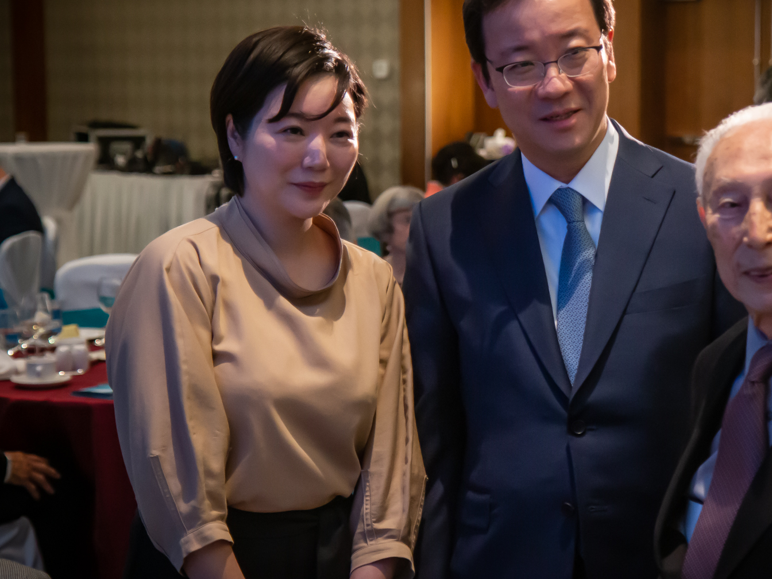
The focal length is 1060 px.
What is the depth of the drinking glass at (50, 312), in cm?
386.5
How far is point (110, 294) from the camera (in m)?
4.035
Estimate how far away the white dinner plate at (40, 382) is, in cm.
335.7
